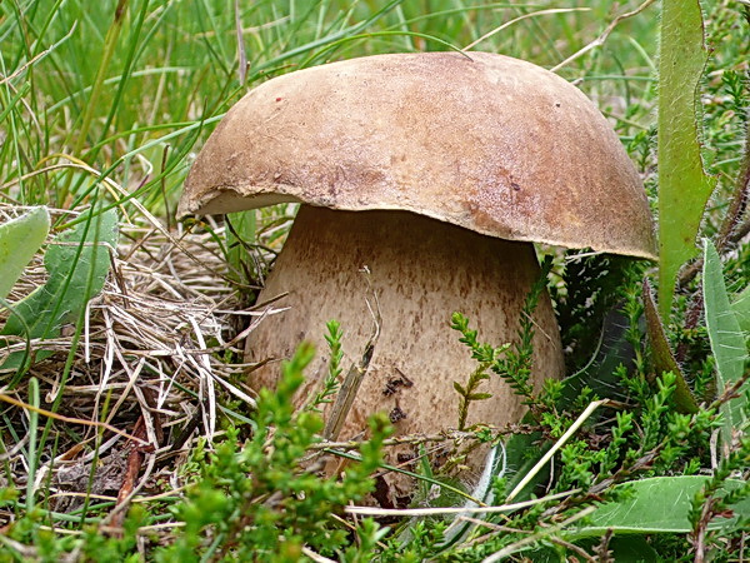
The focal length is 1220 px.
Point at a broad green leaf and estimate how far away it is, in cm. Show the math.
Location: (723, 339)
Edge pixels: (710, 242), (730, 439)
Apparent size = sqrt((730 - 710)^2 + (439 - 242)^2) = 198 px
True size: about 4.9 cm
Distance from the camera = focal length * true size / apparent size = 1220 * 4.9 / 198 = 30.2 cm
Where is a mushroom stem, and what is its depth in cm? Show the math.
Location: (408, 313)
Edge pixels: (268, 283), (560, 348)
Apparent size = sqrt((560 - 268)^2 + (348 - 283)^2) = 299 px
True size: about 8.3 cm
Distance from the camera = focal length * true size / apparent size = 1220 * 8.3 / 299 = 33.9 cm
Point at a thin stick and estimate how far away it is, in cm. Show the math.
Location: (454, 509)
Edge pixels: (346, 512), (579, 492)
Apparent size = sqrt((579 - 346)^2 + (512 - 492)^2) = 234 px
True size: about 5.2 cm
Distance from the camera = focal length * true size / apparent size = 1220 * 5.2 / 234 = 27.1 cm
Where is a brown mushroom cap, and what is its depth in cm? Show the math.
Location: (430, 150)
Edge pixels: (216, 128), (636, 173)
Apparent size = sqrt((636 - 216)^2 + (173 - 128)^2) = 422 px
True size: about 10.6 cm
Distance from the camera = focal length * true size / apparent size = 1220 * 10.6 / 422 = 30.6 cm
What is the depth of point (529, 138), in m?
0.306
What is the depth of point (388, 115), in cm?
30.3
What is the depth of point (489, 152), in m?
0.300
